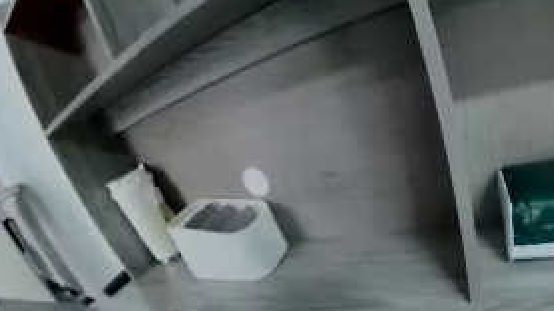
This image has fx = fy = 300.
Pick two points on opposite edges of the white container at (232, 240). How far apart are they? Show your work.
Physical size ≈ 12.9 cm
Opposite edges: (227, 200), (227, 280)
Size in pixels = 280 - 200 = 80 px
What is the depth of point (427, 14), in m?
0.17
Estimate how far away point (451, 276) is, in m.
0.30
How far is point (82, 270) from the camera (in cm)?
116.5
